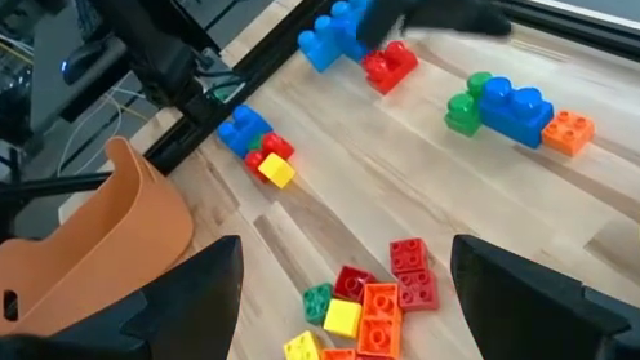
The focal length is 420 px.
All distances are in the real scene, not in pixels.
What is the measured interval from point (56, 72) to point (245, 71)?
0.64m

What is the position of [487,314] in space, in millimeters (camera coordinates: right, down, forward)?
(35, 29, 89)

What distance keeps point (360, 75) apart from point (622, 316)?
56.0 cm

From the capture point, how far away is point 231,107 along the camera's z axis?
2.283 ft

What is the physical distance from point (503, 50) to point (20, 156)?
3.55m

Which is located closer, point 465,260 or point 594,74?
point 465,260

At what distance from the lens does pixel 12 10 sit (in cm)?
254.0

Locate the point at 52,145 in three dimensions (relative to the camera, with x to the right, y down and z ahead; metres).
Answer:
(-2.016, -0.262, 3.085)

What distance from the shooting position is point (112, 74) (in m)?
0.94

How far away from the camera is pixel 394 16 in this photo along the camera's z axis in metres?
0.26

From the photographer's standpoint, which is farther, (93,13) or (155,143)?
(93,13)

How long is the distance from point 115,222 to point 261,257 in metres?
0.28

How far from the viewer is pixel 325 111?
1.956 feet

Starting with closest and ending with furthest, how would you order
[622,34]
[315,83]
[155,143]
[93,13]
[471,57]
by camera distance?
[622,34]
[471,57]
[315,83]
[155,143]
[93,13]

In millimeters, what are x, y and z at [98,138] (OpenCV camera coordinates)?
(-1494, -279, 2779)

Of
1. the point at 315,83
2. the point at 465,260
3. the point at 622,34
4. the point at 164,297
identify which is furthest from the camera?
the point at 315,83

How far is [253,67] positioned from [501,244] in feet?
1.65

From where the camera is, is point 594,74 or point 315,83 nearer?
point 594,74

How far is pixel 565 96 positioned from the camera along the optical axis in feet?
1.41

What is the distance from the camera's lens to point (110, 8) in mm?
499

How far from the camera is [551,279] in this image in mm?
79

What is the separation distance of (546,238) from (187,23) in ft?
3.02

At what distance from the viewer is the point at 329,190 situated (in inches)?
20.42
